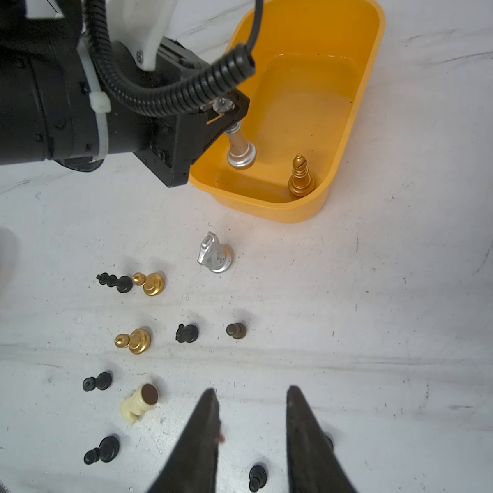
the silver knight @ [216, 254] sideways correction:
3.6 centimetres to the left
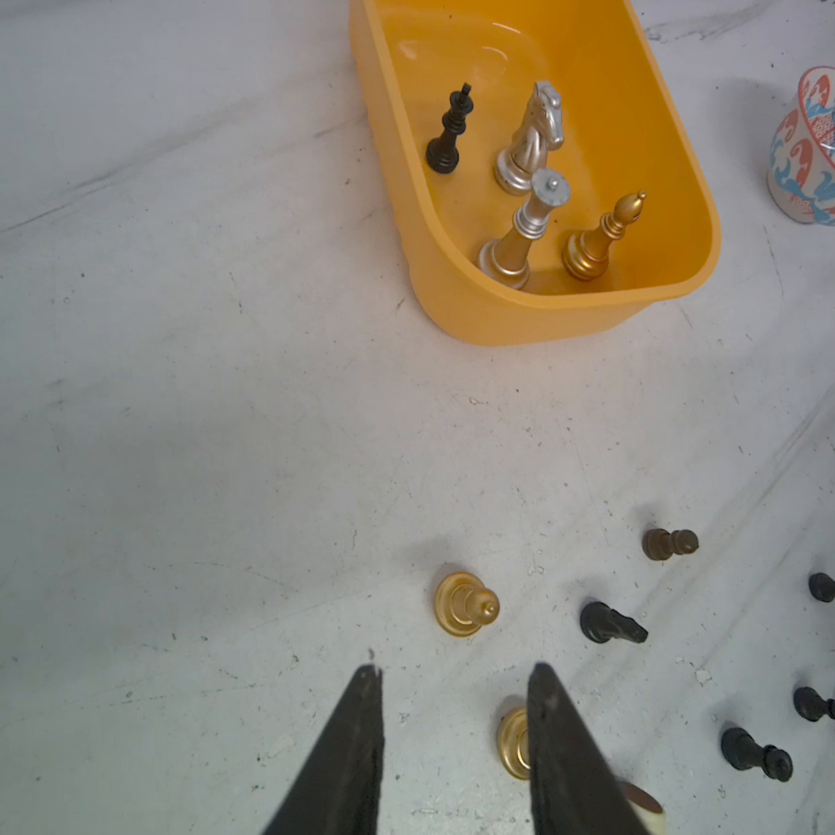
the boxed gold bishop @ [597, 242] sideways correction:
8.6 centimetres to the right
